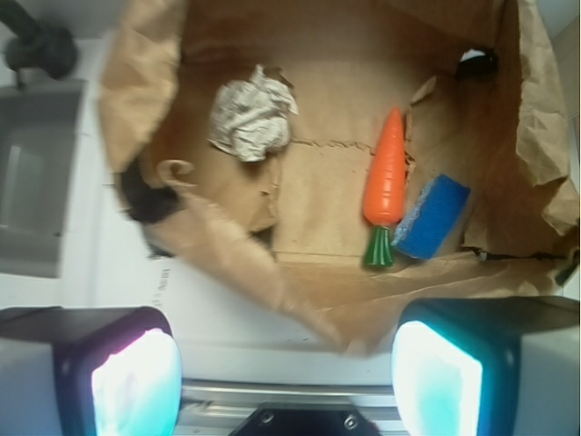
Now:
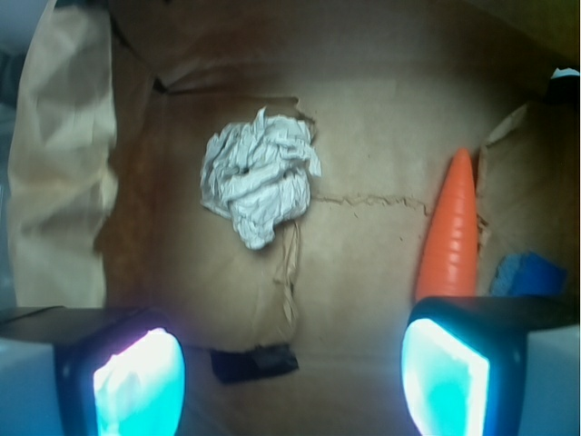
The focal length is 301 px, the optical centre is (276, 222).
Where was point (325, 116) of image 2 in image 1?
[300, 85]
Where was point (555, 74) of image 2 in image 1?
[463, 58]
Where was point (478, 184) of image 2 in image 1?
[406, 132]
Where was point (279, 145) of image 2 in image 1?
[270, 92]
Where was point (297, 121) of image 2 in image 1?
[281, 83]
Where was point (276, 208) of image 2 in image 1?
[267, 136]
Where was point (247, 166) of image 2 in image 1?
[247, 105]
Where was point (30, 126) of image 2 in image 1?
[129, 47]
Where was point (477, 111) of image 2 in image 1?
[406, 85]
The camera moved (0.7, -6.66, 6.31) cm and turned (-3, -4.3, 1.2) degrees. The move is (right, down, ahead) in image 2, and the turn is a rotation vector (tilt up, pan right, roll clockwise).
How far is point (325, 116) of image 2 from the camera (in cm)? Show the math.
Same point in image 1: (300, 85)
Lens distortion: small
Without the rotation = (300, 85) rotated by (3, 4.3, -1.2) degrees = (321, 63)
Disparity in y = 63 - 116 = -53 px
Pixels from centre = 63 - 222 = -159 px
Depth = (focal length * move down - pixels from centre * move ahead) / disparity = (301 * (-6.66) - (-159) * 6.31) / (-53) = (-2004.66 - (-1003.29)) / (-53) = -1001.37 / (-53) = 18.9 cm
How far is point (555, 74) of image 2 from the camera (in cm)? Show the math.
Same point in image 1: (463, 58)
Lens distortion: too large to triangulate
Depth by eye ~ 15.3 cm
